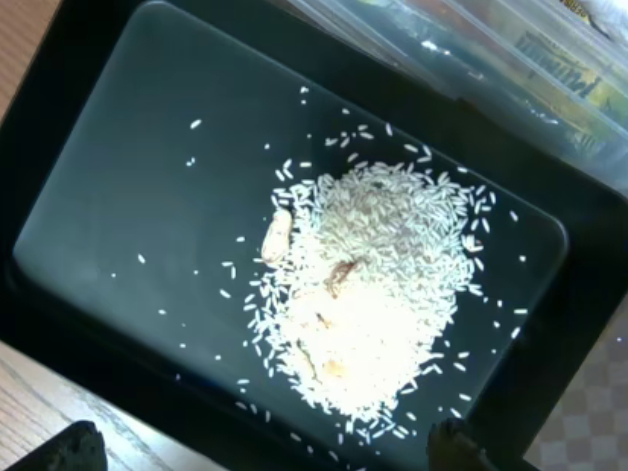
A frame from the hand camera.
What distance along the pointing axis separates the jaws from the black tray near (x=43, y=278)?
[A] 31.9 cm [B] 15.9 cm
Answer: B
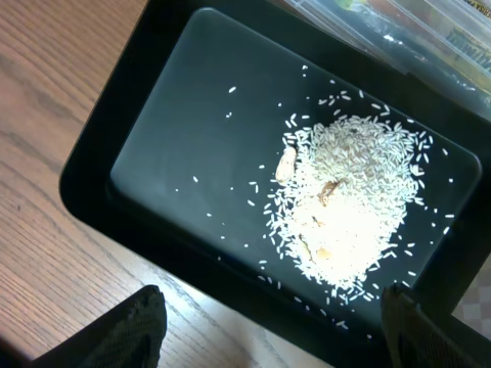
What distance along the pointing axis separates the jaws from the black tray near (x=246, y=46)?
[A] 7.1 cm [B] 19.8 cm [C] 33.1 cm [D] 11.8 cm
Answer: B
